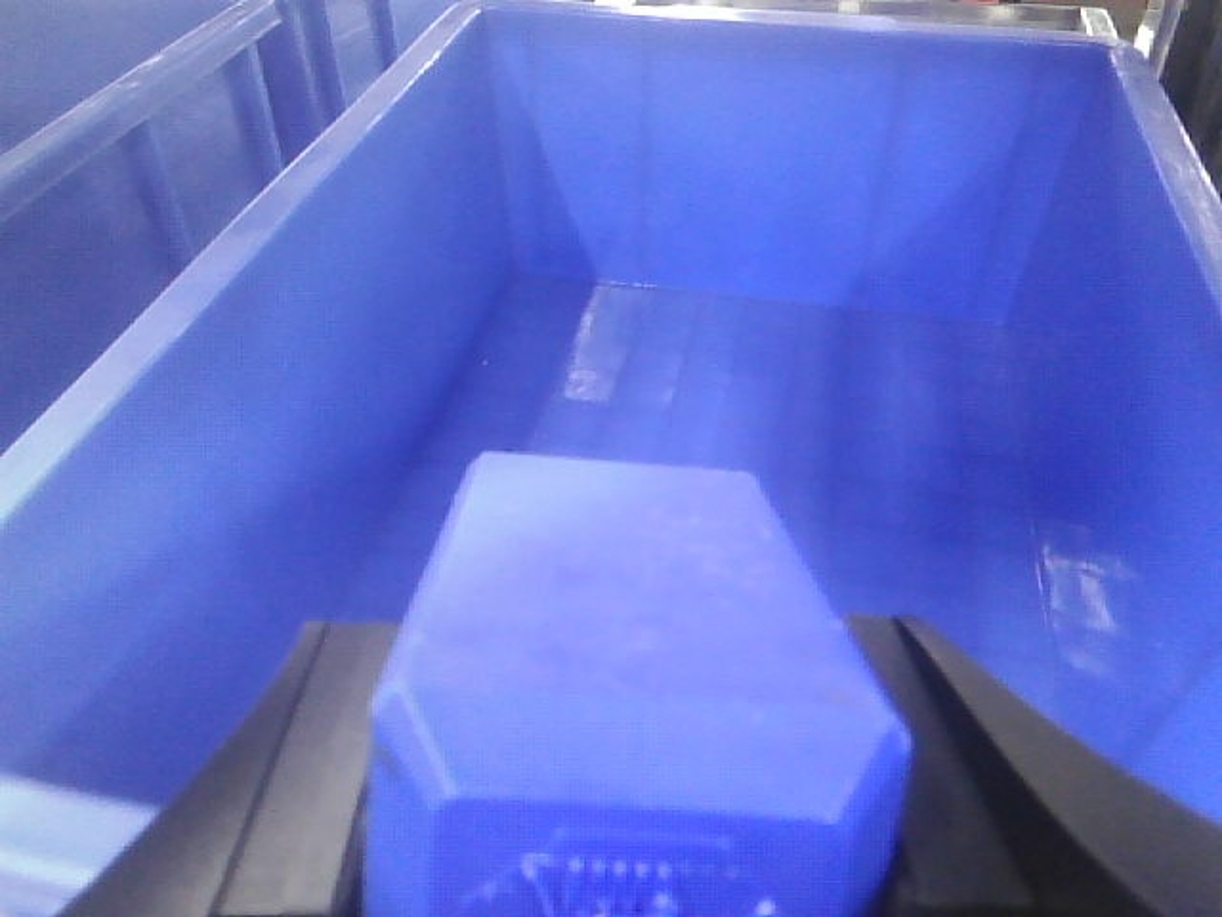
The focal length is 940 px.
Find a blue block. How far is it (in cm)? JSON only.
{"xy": [634, 717], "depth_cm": 6.9}
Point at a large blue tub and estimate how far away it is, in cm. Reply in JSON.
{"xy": [888, 268], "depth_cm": 56.0}
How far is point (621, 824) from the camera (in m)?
0.063
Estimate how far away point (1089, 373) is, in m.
0.416
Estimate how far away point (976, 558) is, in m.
0.436
